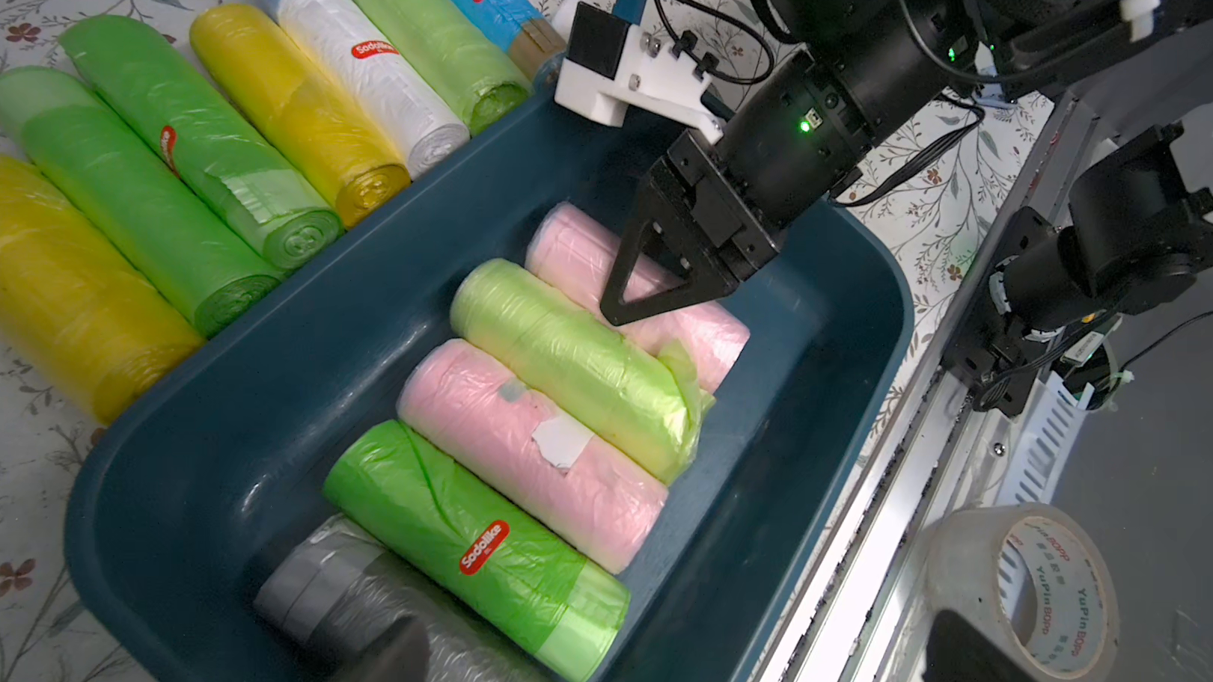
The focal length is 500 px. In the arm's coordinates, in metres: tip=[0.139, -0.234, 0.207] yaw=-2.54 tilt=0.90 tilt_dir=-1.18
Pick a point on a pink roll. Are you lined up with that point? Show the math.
Pink roll: at (533, 449)
Where the gripper would land, going straight down: (587, 603)
Gap right in the image ≈ -0.030 m
Gap up in the image ≈ 0.059 m
Image right, in the arm's axes = (cos(yaw), sin(yaw)) = (cos(-2.54), sin(-2.54)) = (-0.824, -0.566)
Image up, in the arm's axes = (-sin(yaw), cos(yaw)) = (0.566, -0.824)
Move = gap right · image right + gap up · image up = -0.030 · (-0.824, -0.566) + 0.059 · (0.566, -0.824) = (0.058, -0.032) m
Target = tip + move = (0.139, -0.234) + (0.058, -0.032) = (0.197, -0.266) m
Length of the move = √(0.058² + (-0.032)²) = 0.066 m
Lined up (within 0.02 m)? 0.066 ≥ 0.02, so no
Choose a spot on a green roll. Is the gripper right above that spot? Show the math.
Green roll: at (470, 526)
Where the gripper would land, going straight down: (587, 603)
Gap right in the image ≈ -0.054 m
Gap up in the image ≈ 0.029 m
Image right, in the arm's axes = (cos(yaw), sin(yaw)) = (cos(-2.54), sin(-2.54)) = (-0.824, -0.566)
Image up, in the arm's axes = (-sin(yaw), cos(yaw)) = (0.566, -0.824)
Move = gap right · image right + gap up · image up = -0.054 · (-0.824, -0.566) + 0.029 · (0.566, -0.824) = (0.061, 0.007) m
Target = tip + move = (0.139, -0.234) + (0.061, 0.007) = (0.200, -0.227) m
Length of the move = √(0.061² + 0.007²) = 0.061 m
Lined up (within 0.02 m)? 0.061 ≥ 0.02, so no
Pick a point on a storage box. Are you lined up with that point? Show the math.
Storage box: at (268, 387)
Where the gripper would land, going straight down: (587, 603)
Gap right in the image ≈ -0.149 m
Gap up in the image ≈ 0.084 m
Image right, in the arm's axes = (cos(yaw), sin(yaw)) = (cos(-2.54), sin(-2.54)) = (-0.824, -0.566)
Image up, in the arm's axes = (-sin(yaw), cos(yaw)) = (0.566, -0.824)
Move = gap right · image right + gap up · image up = -0.149 · (-0.824, -0.566) + 0.084 · (0.566, -0.824) = (0.170, 0.015) m
Target = tip + move = (0.139, -0.234) + (0.170, 0.015) = (0.309, -0.219) m
Length of the move = √(0.170² + 0.015²) = 0.171 m
Lined up (within 0.02 m)? 0.171 ≥ 0.02, so no
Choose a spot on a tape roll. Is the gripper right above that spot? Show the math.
Tape roll: at (1045, 588)
Where the gripper would land, going straight down: (587, 603)
Gap right in the image ≈ 0.304 m
Gap up in the image ≈ 0.003 m
Image right, in the arm's axes = (cos(yaw), sin(yaw)) = (cos(-2.54), sin(-2.54)) = (-0.824, -0.566)
Image up, in the arm's axes = (-sin(yaw), cos(yaw)) = (0.566, -0.824)
Move = gap right · image right + gap up · image up = 0.304 · (-0.824, -0.566) + 0.003 · (0.566, -0.824) = (-0.249, -0.175) m
Target = tip + move = (0.139, -0.234) + (-0.249, -0.175) = (-0.110, -0.409) m
Length of the move = √((-0.249)² + (-0.175)²) = 0.304 m
Lined up (within 0.02 m)? 0.304 ≥ 0.02, so no
